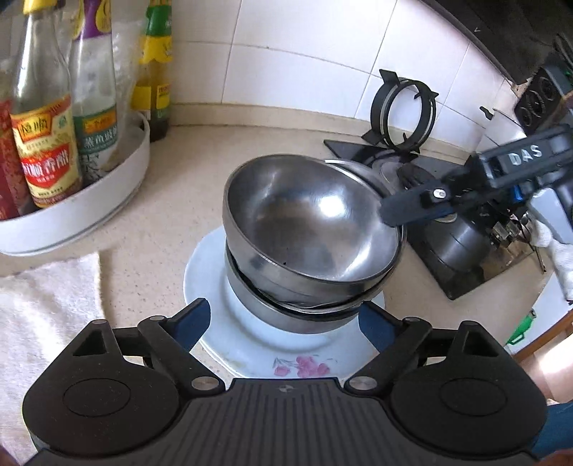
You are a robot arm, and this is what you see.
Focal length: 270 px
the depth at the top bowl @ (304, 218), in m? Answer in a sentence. The top bowl @ (304, 218) lies at roughly 0.192 m from the camera.
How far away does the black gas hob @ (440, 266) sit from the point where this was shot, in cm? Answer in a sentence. The z-distance from the camera to the black gas hob @ (440, 266) is 34.1 cm.
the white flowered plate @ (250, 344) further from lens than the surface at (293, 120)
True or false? false
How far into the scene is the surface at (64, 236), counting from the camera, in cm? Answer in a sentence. From the viewpoint of this photo, the surface at (64, 236) is 20.7 cm away.
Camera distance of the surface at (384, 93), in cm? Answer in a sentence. The surface at (384, 93) is at a depth of 51.7 cm.
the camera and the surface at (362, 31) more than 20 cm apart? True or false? true
